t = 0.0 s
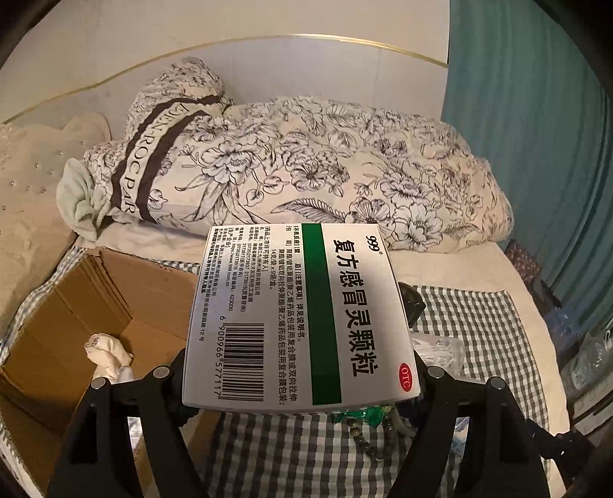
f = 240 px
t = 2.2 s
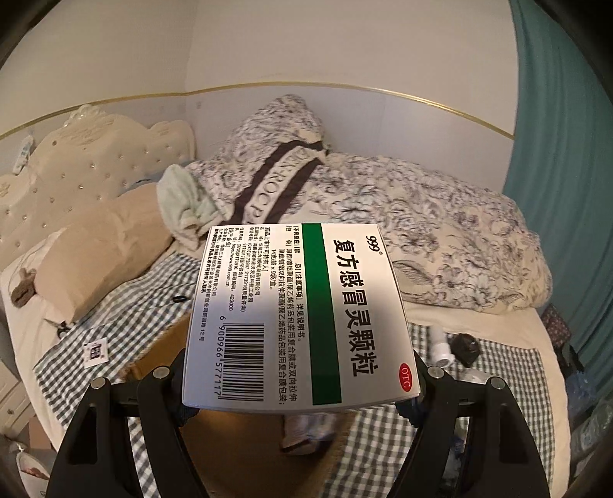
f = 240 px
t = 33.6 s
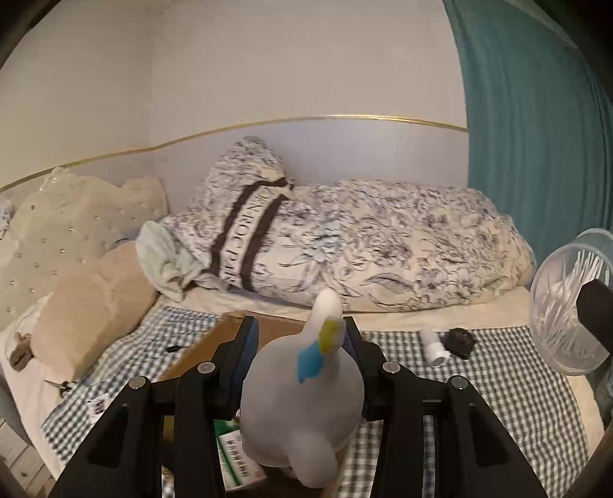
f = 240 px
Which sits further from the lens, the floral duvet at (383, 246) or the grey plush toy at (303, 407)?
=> The floral duvet, I'd say.
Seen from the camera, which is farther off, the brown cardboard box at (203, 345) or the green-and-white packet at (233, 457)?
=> My answer is the brown cardboard box.
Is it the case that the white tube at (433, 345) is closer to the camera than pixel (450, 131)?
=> Yes
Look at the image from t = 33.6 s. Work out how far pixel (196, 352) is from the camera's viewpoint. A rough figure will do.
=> Roughly 29 centimetres.
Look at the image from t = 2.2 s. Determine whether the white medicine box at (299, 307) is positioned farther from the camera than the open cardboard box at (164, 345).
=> No
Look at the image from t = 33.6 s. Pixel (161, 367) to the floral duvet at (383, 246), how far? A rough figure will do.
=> About 60 centimetres.
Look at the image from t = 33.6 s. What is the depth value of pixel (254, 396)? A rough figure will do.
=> That's 6 centimetres.
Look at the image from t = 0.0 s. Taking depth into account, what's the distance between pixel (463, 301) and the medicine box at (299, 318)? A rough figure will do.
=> Just about 44 centimetres.
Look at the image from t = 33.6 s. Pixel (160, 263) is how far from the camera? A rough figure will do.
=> That's 63 centimetres.
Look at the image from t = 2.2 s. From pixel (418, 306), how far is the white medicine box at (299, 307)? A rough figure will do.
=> Just about 56 centimetres.
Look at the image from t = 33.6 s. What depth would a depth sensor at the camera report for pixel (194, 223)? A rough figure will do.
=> Close to 66 centimetres.
